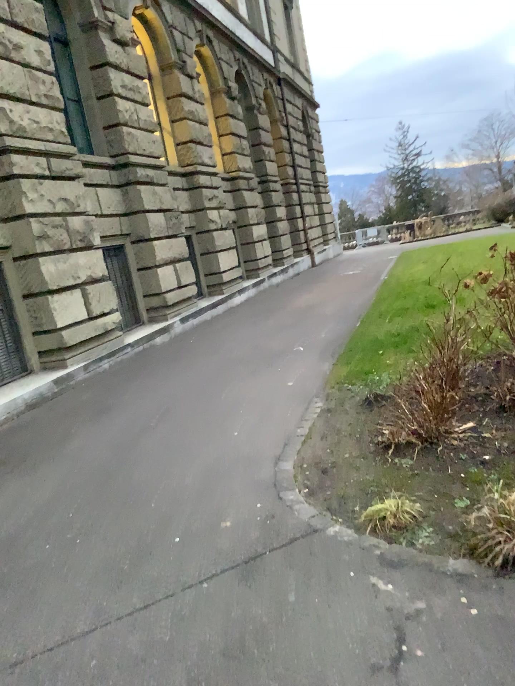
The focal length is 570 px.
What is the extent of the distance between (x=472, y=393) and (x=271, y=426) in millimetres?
1640

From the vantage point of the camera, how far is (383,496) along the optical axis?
3170 mm

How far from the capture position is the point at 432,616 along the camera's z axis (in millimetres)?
2174

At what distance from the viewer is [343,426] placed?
4.41 meters

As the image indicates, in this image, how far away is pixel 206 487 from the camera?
3.72 meters

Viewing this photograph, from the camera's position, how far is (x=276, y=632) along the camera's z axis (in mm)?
2234

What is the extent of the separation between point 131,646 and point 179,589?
363 mm

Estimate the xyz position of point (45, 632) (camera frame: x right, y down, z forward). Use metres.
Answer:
(-0.91, 1.29, 2.48)

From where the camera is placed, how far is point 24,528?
356cm

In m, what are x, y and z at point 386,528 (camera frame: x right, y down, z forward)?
(0.65, 0.96, 2.84)

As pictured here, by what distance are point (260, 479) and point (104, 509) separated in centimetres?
101

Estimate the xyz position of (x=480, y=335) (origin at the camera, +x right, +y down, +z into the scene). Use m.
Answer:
(1.67, 0.00, 4.25)

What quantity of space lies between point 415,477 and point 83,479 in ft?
7.83

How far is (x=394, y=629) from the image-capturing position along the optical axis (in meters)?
2.14

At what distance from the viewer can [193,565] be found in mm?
2812

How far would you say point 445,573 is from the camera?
241 centimetres

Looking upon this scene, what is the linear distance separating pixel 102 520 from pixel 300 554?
1.39 meters
